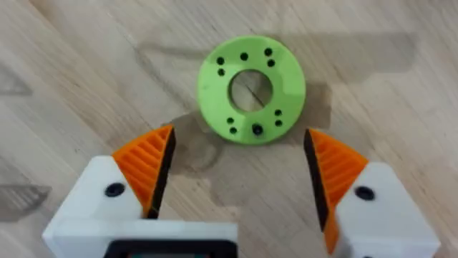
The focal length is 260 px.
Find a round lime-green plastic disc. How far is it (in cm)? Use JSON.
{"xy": [256, 53], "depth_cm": 20.6}
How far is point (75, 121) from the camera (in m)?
0.249
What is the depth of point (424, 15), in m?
0.212
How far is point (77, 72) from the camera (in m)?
0.239
